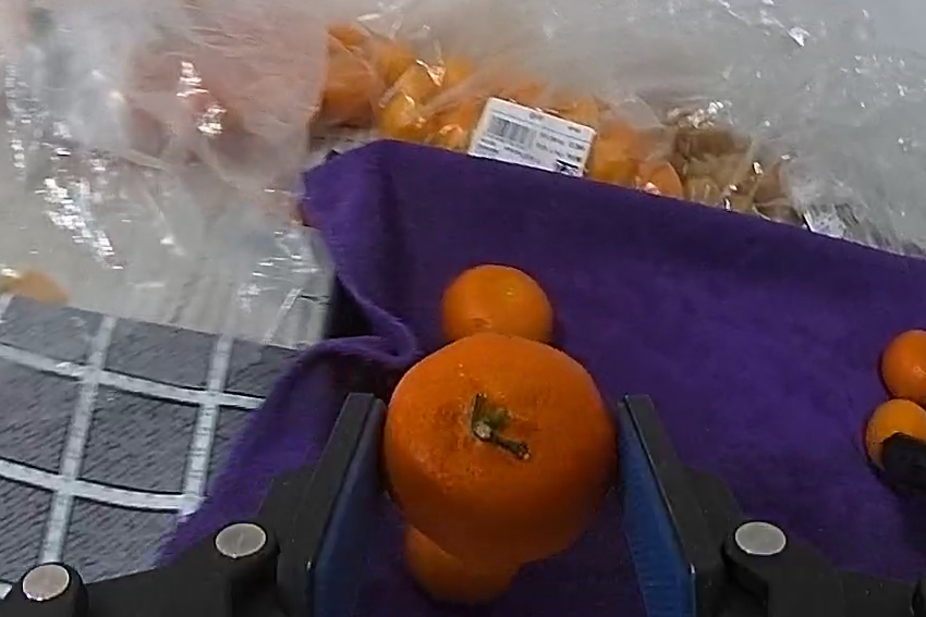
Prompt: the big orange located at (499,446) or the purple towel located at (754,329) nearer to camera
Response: The big orange

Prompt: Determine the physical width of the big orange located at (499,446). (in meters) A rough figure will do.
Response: 0.04 meters

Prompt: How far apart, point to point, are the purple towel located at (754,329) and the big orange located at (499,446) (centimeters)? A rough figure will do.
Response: 24 centimeters

